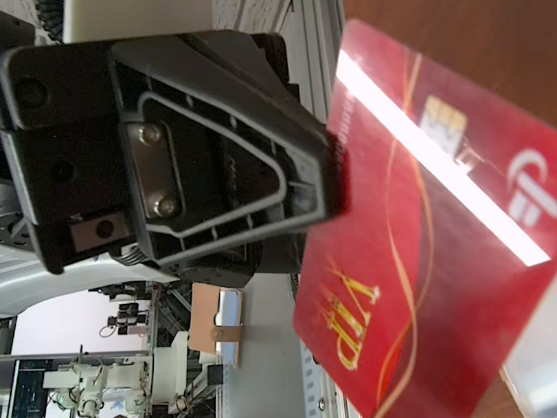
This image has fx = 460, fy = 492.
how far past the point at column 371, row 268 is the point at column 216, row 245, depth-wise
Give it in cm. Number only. 3.6
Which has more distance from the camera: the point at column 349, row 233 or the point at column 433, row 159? point at column 349, row 233
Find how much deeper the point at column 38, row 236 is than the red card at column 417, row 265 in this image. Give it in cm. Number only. 6.2
